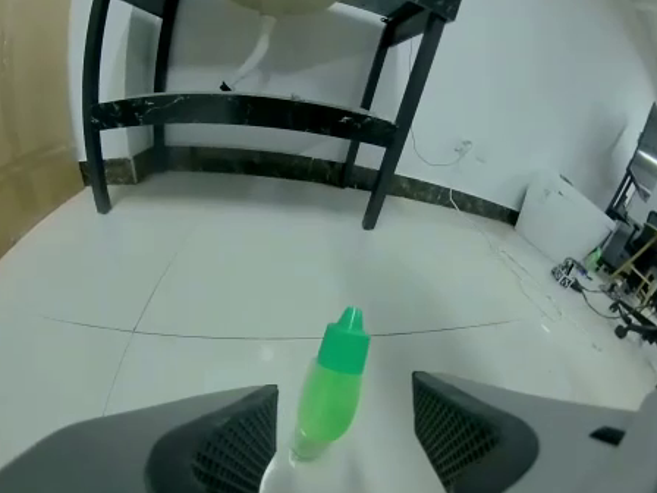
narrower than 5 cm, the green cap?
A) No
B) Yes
B) Yes
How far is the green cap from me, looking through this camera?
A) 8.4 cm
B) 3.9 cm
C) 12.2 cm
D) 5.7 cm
C) 12.2 cm
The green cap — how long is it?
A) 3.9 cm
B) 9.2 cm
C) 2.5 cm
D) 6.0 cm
A) 3.9 cm
